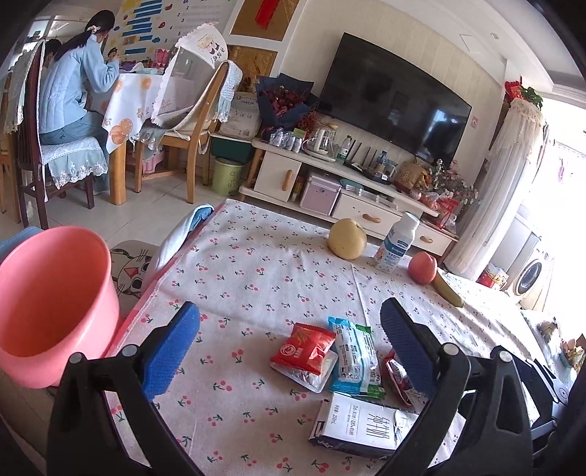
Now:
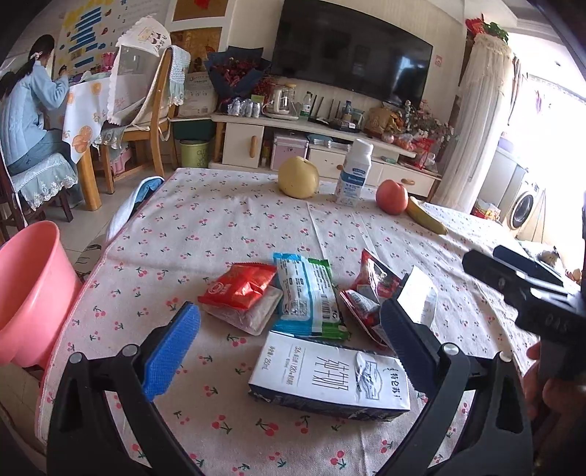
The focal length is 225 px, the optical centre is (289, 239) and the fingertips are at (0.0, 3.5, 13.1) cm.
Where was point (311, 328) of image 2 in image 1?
[360, 389]
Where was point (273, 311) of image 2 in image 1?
[331, 372]
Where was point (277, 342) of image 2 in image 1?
[340, 401]
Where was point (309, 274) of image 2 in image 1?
[360, 342]
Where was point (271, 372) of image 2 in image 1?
[338, 425]
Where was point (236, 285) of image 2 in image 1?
[308, 350]
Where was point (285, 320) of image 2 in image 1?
[341, 381]
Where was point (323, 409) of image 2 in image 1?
[366, 452]
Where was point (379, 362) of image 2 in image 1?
[409, 418]
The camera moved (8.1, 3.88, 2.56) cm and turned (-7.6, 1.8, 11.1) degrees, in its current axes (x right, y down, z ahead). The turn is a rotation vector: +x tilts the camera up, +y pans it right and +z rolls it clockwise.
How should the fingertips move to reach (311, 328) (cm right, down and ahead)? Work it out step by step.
Same point in image 1: (360, 389)
Lens distortion: too large to triangulate
Depth ~ 20.2 cm
Right of the camera ~ 2.1 cm
Down from the camera ~ 8.6 cm
Offset = (right, down, depth) - fingertips = (2.1, 8.6, 20.2) - (0.0, 3.5, 13.1) = (2.1, 5.1, 7.1) cm
Between the fingers? no
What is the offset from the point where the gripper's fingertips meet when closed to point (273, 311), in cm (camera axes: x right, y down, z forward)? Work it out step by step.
Same point in image 1: (331, 372)
Lens distortion: too large to triangulate
Depth ~ 21.4 cm
Right of the camera ~ -1.6 cm
Down from the camera ~ 7.1 cm
Offset = (right, down, depth) - fingertips = (-1.6, 7.1, 21.4) - (0.0, 3.5, 13.1) = (-1.6, 3.6, 8.3) cm
Between the fingers? no
